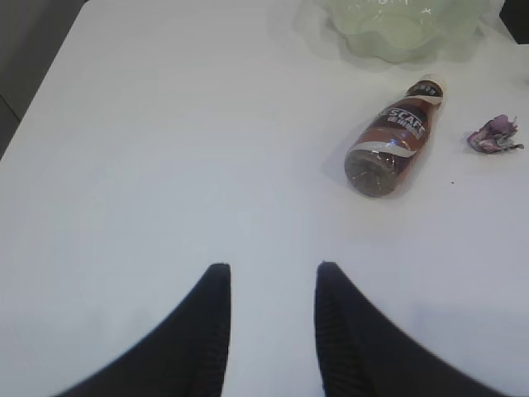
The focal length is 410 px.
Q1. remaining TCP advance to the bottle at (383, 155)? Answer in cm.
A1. 24.9 cm.

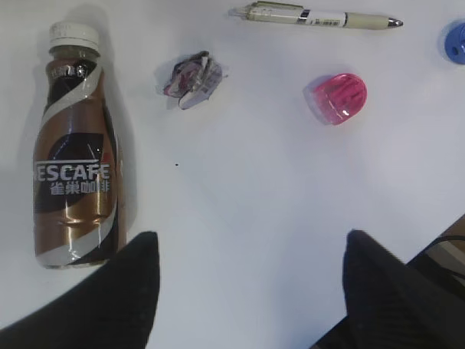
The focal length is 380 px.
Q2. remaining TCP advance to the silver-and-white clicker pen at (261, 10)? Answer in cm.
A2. 23.3 cm.

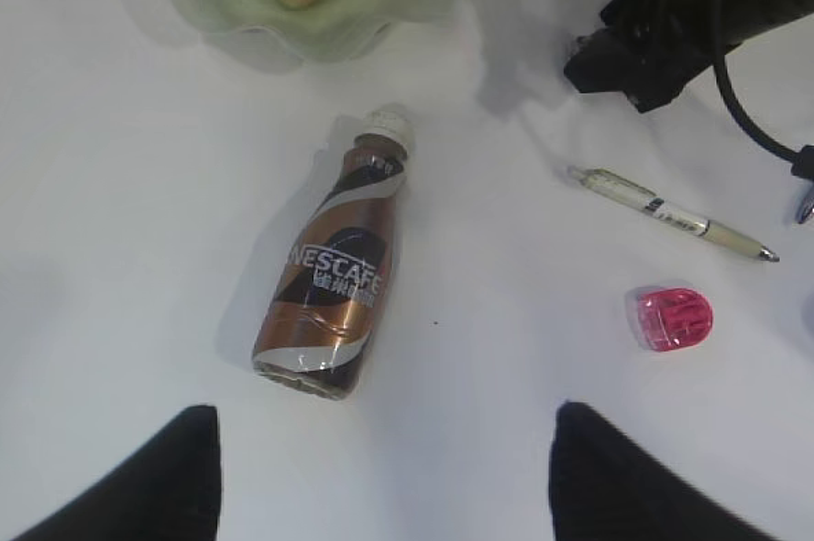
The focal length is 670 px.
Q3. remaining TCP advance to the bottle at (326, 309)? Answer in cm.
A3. 21.3 cm.

